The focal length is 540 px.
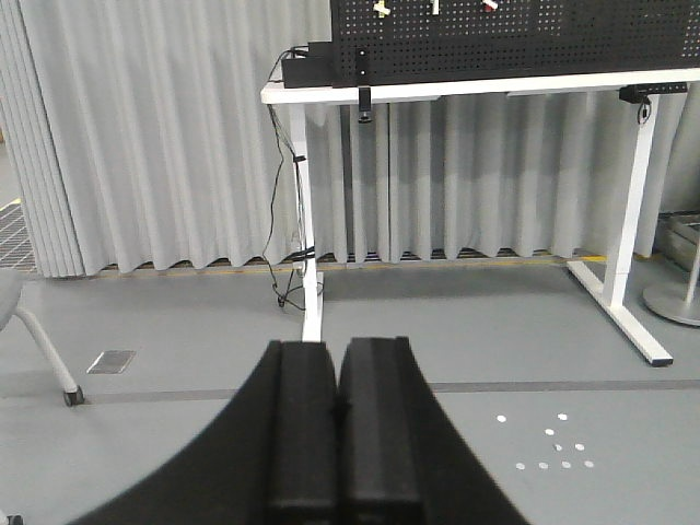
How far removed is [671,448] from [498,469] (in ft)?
1.430

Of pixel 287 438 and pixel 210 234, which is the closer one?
pixel 287 438

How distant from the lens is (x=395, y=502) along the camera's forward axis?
0.075 m

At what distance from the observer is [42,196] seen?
2152 millimetres

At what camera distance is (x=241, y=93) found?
205.8 cm

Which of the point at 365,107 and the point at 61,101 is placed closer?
the point at 365,107

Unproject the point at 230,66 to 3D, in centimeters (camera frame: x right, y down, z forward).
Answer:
(-39.6, -65.5, 204.1)

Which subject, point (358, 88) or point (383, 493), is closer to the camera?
point (383, 493)

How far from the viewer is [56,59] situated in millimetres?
2028

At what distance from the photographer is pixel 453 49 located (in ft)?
4.323

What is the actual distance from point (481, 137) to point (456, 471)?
7.034 ft

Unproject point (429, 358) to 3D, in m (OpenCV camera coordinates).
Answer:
(0.294, 0.372, 1.696)

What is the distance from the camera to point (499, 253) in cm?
230.2

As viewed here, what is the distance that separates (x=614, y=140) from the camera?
2088 millimetres

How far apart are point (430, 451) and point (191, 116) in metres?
2.156

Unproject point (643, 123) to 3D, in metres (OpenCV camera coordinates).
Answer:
(0.911, -0.346, 1.604)

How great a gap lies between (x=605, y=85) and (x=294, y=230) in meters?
1.295

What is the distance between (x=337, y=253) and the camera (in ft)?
7.440

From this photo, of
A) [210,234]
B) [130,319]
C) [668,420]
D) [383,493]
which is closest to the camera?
[383,493]

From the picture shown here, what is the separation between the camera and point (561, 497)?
1.203 metres

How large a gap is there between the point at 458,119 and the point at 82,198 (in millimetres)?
1523

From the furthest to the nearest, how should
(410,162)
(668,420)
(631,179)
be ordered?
(410,162), (631,179), (668,420)

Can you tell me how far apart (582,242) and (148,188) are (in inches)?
71.36
